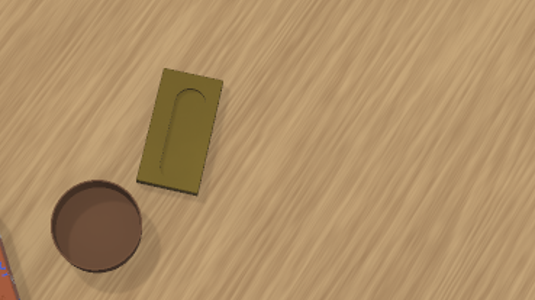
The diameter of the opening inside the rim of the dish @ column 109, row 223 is 6.4 cm.
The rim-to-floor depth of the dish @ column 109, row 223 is 1.7 cm.
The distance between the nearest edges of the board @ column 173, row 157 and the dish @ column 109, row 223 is 1.3 cm.
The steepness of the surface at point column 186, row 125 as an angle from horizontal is 0°.
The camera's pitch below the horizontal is 74°.
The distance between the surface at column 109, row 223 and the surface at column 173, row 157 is 6.9 cm.
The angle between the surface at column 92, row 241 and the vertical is 90°.
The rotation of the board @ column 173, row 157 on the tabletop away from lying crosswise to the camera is 79°.
